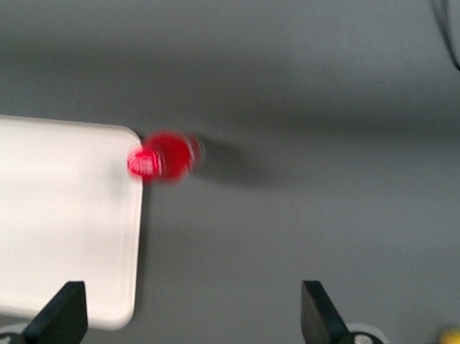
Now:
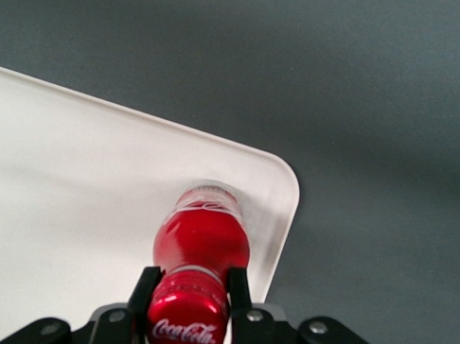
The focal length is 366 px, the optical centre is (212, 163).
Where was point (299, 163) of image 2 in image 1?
[140, 137]
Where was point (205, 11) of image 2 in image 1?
[60, 55]
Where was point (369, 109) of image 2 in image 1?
[175, 92]
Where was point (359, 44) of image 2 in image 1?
[158, 53]
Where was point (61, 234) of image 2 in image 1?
[6, 216]
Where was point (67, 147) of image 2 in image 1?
out of view
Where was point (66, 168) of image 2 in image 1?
[0, 173]
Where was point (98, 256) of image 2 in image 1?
[32, 225]
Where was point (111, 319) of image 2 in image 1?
on the gripper
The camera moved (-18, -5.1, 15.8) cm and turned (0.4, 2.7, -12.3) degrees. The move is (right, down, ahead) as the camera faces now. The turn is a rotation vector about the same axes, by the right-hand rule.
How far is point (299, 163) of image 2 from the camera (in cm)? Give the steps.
Same point in image 1: (140, 137)
Lens distortion: small
Without the rotation = (140, 137) rotated by (-0.4, -2.7, 12.3) degrees = (129, 123)
Disparity in x = 129 - 299 = -170 px
Pixels from centre = 129 - 212 = -83 px
Depth = (focal length × move right - pixels from centre × move ahead) / disparity = (366 × (-18) - (-83) × 15.8) / (-170) = (-6588 - (-1311.4)) / (-170) = -5276.6 / (-170) = 31.0 cm
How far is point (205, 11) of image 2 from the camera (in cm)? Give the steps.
Same point in image 1: (60, 55)
Lens distortion: small
Without the rotation = (60, 55) rotated by (-0.4, -2.7, 12.3) degrees = (67, 23)
Disparity in x = 67 - 205 = -138 px
Pixels from centre = 67 - 212 = -145 px
Depth = (focal length × move right - pixels from centre × move ahead) / disparity = (366 × (-18) - (-145) × 15.8) / (-138) = (-6588 - (-2291)) / (-138) = -4297 / (-138) = 31.1 cm
